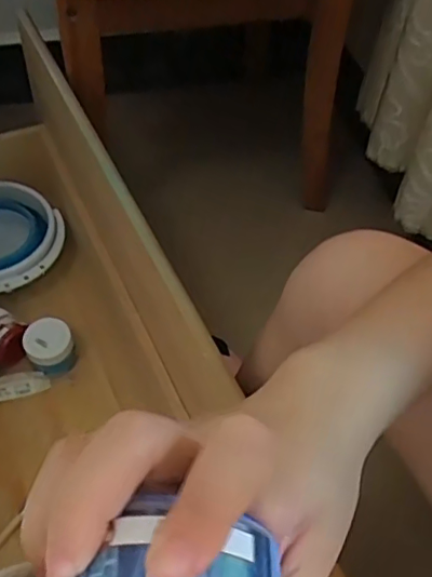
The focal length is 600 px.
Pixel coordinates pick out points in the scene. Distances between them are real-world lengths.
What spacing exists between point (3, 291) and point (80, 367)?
150 mm

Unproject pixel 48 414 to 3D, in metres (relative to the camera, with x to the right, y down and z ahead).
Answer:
(-0.217, 0.163, 0.761)

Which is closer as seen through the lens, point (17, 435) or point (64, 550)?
point (64, 550)

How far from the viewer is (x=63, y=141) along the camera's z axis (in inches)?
31.88

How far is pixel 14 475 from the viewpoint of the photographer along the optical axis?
712mm

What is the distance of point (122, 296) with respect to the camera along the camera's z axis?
2.365ft

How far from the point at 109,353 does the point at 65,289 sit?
13.9cm

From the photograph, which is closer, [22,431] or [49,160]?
[22,431]

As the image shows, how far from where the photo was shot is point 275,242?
1129mm

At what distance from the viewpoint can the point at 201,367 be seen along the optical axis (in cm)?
54.0

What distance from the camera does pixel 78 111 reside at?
2.246 ft

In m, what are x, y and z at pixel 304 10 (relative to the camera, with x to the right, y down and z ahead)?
(0.106, -0.339, 0.752)

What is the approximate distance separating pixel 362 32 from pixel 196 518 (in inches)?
47.01

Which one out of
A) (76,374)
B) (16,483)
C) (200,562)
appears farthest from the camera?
(76,374)

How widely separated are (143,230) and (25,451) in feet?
1.103

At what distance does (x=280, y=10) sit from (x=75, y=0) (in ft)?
0.834

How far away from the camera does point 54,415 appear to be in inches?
30.05

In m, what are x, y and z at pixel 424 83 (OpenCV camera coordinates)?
(0.265, -0.260, 0.790)

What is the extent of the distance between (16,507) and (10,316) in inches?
9.55

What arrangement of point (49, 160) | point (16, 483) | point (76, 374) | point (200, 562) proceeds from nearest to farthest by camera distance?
point (200, 562) < point (16, 483) < point (76, 374) < point (49, 160)

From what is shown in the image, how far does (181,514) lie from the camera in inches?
5.64

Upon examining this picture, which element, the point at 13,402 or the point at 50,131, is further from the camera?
the point at 50,131

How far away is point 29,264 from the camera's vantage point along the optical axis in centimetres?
83.1
